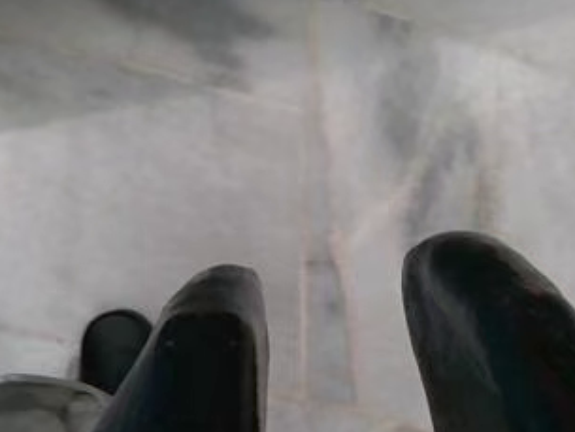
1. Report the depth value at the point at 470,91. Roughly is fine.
Roughly 67 centimeters.
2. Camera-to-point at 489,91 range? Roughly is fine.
67 centimeters.
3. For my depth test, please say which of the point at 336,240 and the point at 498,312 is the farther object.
It would be the point at 336,240.
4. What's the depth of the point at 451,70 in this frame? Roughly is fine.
Looks like 67 centimeters.
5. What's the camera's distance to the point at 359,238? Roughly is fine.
About 65 centimeters from the camera.
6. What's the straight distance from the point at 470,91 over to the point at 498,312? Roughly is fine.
approx 62 centimeters
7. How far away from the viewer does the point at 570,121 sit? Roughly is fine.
It's about 68 centimeters away.
